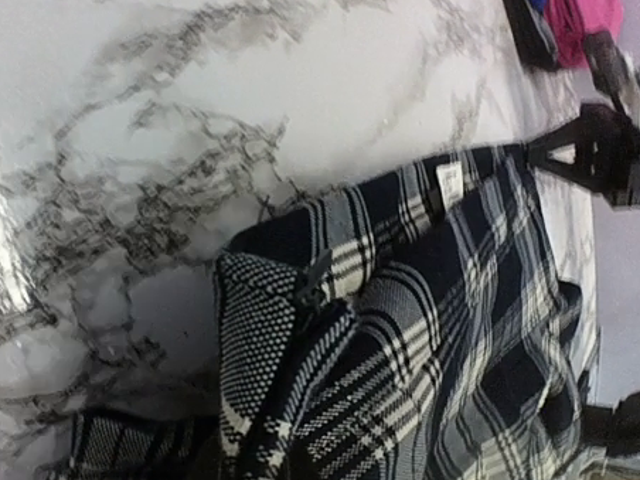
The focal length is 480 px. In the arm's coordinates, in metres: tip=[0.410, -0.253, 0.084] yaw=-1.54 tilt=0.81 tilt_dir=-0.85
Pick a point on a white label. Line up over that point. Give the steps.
White label: pixel (449, 176)
Spot straight below the gripper: (115, 375)
Error right in the image ≈ 0.192 m
Error up in the image ≈ 0.078 m
Image right, in the arm's axes = (cos(yaw), sin(yaw)) = (cos(-1.54), sin(-1.54)) = (0.031, -1.000)
Image up, in the arm's axes = (-sin(yaw), cos(yaw)) = (1.000, 0.031)
Move = error right × image right + error up × image up = 0.192 × (0.031, -1.000) + 0.078 × (1.000, 0.031) = (0.084, -0.190) m
Target = tip + move = (0.410, -0.253) + (0.084, -0.190) = (0.494, -0.443) m
Length of the move = √(0.084² + (-0.190)²) = 0.208 m
Lined up to begin with (within 0.02 m)? 0.208 ≥ 0.02, so no
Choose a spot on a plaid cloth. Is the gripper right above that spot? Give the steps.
Plaid cloth: pixel (397, 329)
Spot straight below the gripper: (115, 375)
Error right in the image ≈ 0.089 m
Error up in the image ≈ 0.011 m
Image right, in the arm's axes = (cos(yaw), sin(yaw)) = (cos(-1.54), sin(-1.54)) = (0.031, -1.000)
Image up, in the arm's axes = (-sin(yaw), cos(yaw)) = (1.000, 0.031)
Move = error right × image right + error up × image up = 0.089 × (0.031, -1.000) + 0.011 × (1.000, 0.031) = (0.014, -0.089) m
Target = tip + move = (0.410, -0.253) + (0.014, -0.089) = (0.424, -0.342) m
Length of the move = √(0.014² + (-0.089)²) = 0.090 m
Lined up (within 0.02 m)? 0.090 ≥ 0.02, so no
